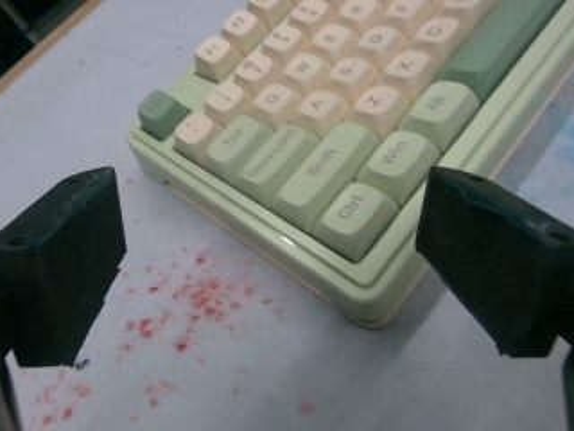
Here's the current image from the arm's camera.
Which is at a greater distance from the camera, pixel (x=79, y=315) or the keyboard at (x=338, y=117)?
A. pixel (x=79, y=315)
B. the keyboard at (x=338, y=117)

B.

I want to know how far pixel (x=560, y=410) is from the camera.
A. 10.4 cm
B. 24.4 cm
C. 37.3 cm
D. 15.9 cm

A.

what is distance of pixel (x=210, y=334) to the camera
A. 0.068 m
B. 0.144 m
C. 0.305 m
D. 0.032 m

B.

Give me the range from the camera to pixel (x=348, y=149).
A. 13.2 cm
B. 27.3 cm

A.

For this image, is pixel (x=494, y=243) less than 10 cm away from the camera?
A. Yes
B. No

A.

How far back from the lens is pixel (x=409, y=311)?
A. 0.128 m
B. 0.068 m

A.

